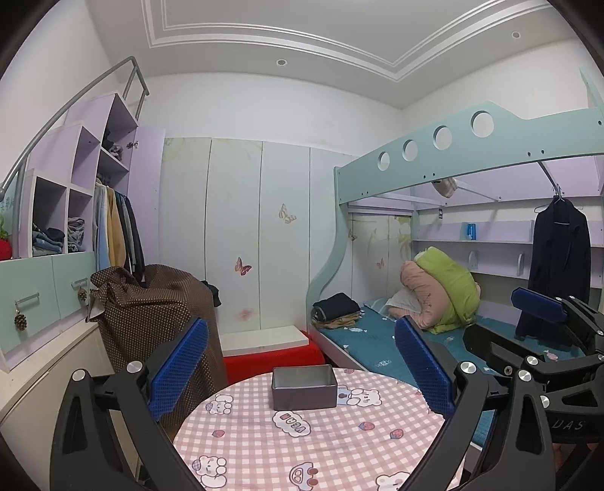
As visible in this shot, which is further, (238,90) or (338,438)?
(238,90)

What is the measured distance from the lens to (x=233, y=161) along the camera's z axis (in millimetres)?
1624

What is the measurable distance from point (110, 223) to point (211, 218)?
0.77 m

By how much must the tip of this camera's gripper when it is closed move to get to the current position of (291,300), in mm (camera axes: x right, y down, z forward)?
(-91, 340, 1708)

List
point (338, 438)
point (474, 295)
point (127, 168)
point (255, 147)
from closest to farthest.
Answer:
point (338, 438)
point (127, 168)
point (474, 295)
point (255, 147)

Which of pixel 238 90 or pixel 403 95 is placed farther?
pixel 403 95

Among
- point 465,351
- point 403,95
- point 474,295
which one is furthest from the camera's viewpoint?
point 403,95

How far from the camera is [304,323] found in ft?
6.18

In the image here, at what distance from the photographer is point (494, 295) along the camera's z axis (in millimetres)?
1383

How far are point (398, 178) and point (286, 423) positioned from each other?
1.26 meters

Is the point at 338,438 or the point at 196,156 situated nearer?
the point at 338,438

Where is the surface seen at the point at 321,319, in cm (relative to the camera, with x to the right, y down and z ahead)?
(12.9, 47.9, 164.2)

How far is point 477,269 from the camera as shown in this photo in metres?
1.51

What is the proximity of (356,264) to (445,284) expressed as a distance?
2.663ft

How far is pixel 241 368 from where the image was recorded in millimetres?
1330

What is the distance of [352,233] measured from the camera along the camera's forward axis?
1.99 metres

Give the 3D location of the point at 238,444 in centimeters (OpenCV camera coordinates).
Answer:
(-12.3, 36.6, 32.3)

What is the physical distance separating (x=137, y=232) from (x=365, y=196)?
60.89 inches

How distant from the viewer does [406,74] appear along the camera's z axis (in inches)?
61.69

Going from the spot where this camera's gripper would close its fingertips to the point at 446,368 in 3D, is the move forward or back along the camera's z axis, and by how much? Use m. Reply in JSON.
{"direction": "back", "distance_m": 0.064}

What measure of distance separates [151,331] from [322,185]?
5.320 feet

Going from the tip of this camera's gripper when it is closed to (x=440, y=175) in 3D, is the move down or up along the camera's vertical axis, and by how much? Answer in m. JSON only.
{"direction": "up", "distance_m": 0.397}

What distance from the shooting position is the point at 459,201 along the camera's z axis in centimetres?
169.6

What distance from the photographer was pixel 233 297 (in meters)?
1.67

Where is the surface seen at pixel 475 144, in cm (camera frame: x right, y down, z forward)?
(72.0, -45.4, 70.4)

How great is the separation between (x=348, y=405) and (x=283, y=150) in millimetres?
1784

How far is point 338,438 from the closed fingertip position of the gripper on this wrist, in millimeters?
396
